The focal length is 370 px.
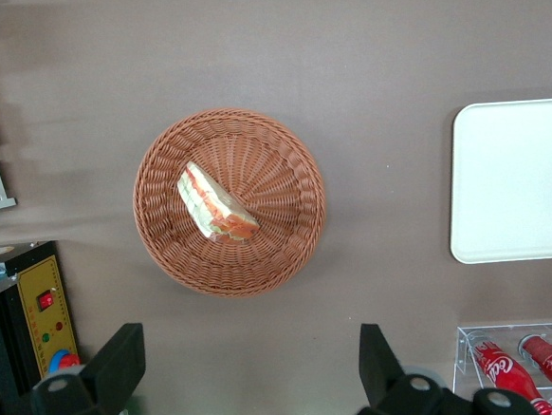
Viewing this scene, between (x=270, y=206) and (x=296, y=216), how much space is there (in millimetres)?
45

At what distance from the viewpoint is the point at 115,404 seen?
0.402ft

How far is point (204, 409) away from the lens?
0.695 meters

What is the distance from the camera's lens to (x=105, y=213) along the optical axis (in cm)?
62.5

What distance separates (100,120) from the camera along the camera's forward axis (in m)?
0.596

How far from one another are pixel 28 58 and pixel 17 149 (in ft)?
0.476

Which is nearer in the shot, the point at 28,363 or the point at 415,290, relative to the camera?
the point at 28,363

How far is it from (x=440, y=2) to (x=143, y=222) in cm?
56.4

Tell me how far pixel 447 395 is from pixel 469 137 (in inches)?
22.64

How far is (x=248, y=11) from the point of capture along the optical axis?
1.842ft

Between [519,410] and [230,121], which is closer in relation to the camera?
[519,410]

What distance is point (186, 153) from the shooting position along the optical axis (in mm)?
590

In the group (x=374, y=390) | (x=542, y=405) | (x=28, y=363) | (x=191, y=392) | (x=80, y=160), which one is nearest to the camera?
(x=374, y=390)

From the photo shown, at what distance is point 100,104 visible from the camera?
0.592 meters

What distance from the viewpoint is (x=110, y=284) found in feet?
2.132

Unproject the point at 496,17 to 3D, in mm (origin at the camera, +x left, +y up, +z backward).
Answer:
(-336, 289, -555)

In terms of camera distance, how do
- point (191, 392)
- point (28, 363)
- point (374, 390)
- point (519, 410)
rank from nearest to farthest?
point (519, 410)
point (374, 390)
point (28, 363)
point (191, 392)

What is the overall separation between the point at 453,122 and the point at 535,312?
0.376 m

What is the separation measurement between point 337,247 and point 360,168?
0.139 metres

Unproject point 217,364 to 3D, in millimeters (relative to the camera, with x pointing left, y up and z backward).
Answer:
(108, -289, -676)

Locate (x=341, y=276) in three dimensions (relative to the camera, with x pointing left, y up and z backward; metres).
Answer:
(-0.115, -0.121, -0.639)

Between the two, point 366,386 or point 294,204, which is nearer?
point 366,386

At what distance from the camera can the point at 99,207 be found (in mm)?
623
